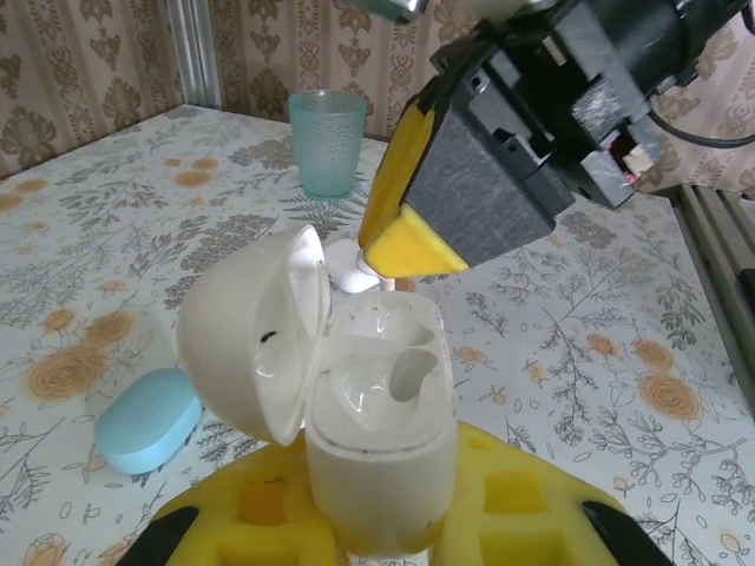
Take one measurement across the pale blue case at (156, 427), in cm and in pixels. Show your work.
True size ≈ 4.4 cm
Endpoints: (122, 393), (178, 449)
Apparent size = √((178 − 122)² + (449 − 393)²) = 79 px
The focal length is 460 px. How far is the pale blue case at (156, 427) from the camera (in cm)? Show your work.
Depth = focal length × true size ÷ apparent size = 460 × 4.4 ÷ 79 = 25.6 cm
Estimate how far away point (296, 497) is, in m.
0.064
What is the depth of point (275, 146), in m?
0.604
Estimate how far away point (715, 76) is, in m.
0.528
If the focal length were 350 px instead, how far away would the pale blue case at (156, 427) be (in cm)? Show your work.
Depth = focal length × true size ÷ apparent size = 350 × 4.4 ÷ 79 = 19.5 cm
